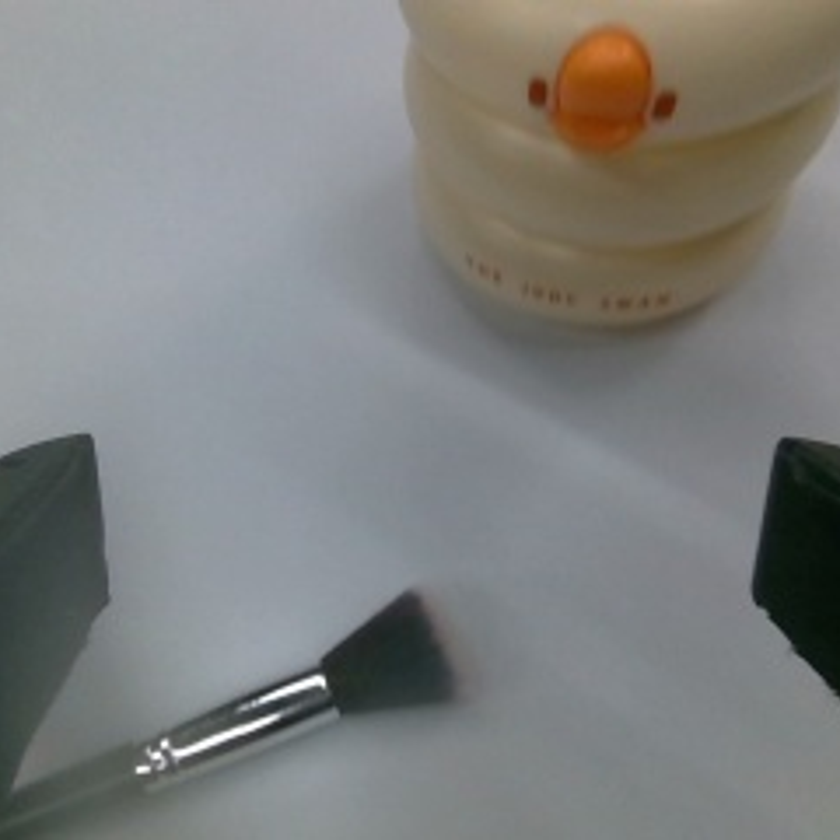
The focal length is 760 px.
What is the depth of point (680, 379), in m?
0.20
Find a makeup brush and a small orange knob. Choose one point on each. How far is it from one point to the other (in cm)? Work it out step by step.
Makeup brush: at (383, 673), depth ≈ 16.7 cm
Small orange knob: at (603, 78), depth ≈ 13.4 cm
Gap in the image plane ≈ 12.2 cm
Depth gap = 16.7 - 13.4 = 3.3 cm
Straight-line distance = √(gap in the image plane² + depth gap²) = √(12.2² + 3.3²) = 12.6 cm
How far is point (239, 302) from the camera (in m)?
0.23
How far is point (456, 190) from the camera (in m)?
0.19
